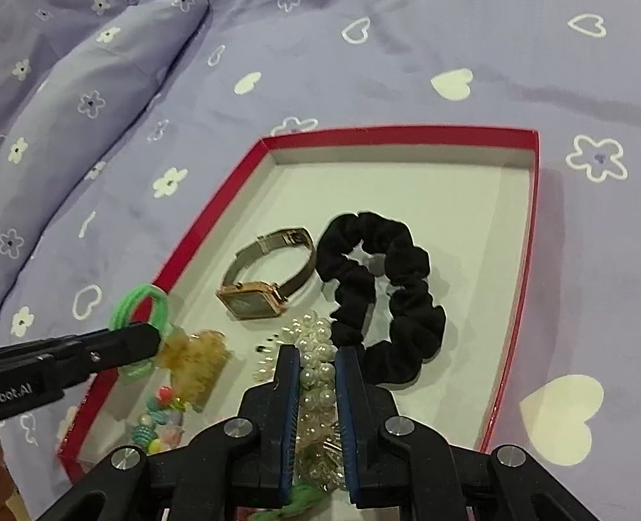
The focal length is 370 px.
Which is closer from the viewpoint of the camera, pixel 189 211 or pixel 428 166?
pixel 428 166

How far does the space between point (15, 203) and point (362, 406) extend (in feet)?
1.881

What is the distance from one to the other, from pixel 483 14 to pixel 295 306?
1.028 ft

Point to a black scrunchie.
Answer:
[383, 294]

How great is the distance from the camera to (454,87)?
0.875ft

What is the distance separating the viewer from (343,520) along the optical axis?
0.122 meters

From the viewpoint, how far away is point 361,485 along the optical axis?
6.3 cm

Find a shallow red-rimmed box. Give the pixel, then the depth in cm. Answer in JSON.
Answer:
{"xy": [527, 138], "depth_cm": 18.2}

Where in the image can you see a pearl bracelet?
(315, 336)

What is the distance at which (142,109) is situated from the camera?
53.3cm

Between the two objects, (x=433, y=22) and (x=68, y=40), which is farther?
(x=68, y=40)

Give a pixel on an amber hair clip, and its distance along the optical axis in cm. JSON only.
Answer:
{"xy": [195, 354], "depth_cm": 18.4}

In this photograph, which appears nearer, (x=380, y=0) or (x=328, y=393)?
(x=328, y=393)

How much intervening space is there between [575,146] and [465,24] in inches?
6.85

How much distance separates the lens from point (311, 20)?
38.8cm

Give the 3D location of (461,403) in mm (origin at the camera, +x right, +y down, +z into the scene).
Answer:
(59, 59, 137)

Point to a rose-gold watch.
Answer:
(270, 273)

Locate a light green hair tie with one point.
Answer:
(138, 303)

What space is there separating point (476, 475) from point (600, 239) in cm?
14.9

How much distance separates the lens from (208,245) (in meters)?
0.259

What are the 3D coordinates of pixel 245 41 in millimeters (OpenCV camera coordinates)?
(-106, -311, 448)

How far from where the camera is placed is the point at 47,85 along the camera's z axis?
44.5cm

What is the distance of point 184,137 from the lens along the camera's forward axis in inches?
15.67
